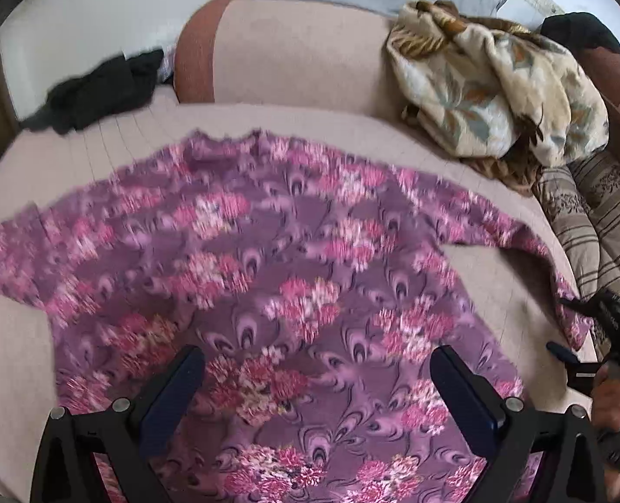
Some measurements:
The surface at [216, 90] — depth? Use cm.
About 41.7 centimetres.

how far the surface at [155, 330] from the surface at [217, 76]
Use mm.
About 450 millimetres.

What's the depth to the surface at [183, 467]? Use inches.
About 5.0 inches.

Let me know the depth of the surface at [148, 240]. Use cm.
About 22.4 centimetres.

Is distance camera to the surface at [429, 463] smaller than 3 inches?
No.

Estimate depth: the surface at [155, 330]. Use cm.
About 18.6 centimetres.

